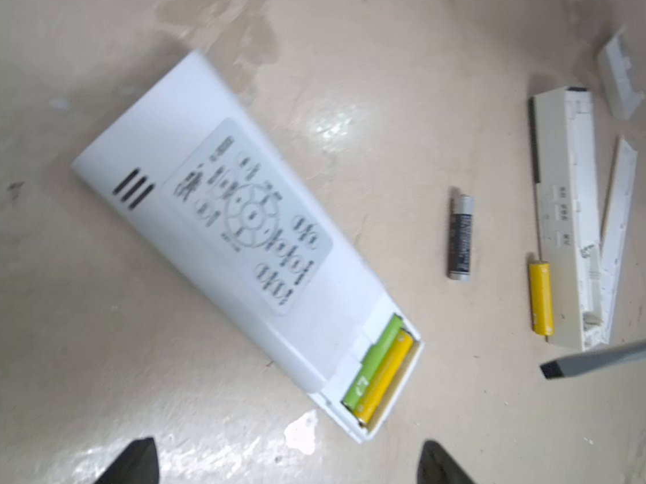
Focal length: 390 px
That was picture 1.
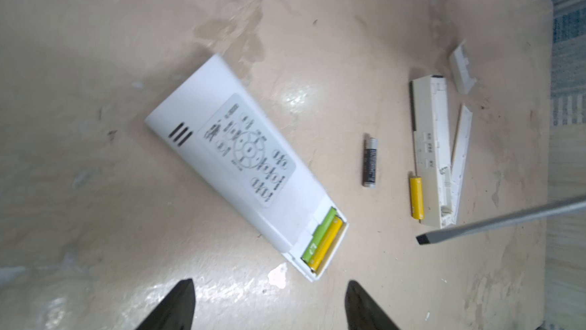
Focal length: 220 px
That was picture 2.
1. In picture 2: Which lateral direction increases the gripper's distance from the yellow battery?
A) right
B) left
B
